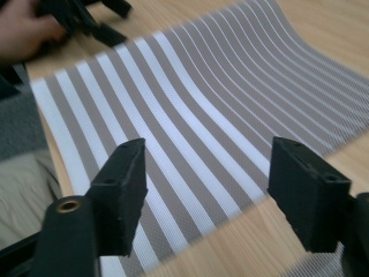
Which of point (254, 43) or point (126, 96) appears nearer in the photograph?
point (126, 96)

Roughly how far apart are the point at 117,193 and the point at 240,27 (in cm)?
28.7

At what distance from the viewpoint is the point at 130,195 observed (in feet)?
0.260

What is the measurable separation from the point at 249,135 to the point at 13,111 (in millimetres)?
1579

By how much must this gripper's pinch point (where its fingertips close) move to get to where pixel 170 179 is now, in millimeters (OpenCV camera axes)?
(-22, 25, 96)

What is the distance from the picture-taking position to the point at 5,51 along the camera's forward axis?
326 mm

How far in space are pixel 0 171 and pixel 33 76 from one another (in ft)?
0.441

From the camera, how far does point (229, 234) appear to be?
0.582 ft

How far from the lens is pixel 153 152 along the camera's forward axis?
8.91 inches

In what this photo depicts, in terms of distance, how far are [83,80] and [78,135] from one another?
0.061 meters

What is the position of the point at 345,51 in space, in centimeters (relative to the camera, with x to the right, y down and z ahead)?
(19.1, -10.3, 29.3)

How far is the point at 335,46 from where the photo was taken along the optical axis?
0.983 ft

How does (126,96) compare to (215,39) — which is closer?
(126,96)

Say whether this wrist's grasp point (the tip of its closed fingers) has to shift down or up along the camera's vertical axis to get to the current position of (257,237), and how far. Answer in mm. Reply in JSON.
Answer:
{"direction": "down", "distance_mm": 61}

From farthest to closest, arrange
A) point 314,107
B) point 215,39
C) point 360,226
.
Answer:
1. point 215,39
2. point 314,107
3. point 360,226

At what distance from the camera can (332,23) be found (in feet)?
1.090

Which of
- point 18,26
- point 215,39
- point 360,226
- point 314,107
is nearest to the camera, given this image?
point 360,226

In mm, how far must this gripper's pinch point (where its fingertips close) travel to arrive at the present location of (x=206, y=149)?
111

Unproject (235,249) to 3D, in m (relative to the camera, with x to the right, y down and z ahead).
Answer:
(0.035, 0.076, 0.171)

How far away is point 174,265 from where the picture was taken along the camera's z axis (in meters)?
0.168

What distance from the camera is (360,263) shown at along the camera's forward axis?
0.064 m

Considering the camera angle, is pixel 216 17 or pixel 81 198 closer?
pixel 81 198

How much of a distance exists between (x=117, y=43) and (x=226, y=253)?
0.912 feet

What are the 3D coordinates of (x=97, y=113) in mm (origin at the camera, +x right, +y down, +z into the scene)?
(-88, -25, 253)

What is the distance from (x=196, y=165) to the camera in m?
0.214

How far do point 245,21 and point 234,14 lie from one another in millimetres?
15

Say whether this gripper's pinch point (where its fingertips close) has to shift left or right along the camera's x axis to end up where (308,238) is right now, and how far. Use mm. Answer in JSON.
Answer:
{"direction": "right", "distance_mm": 28}
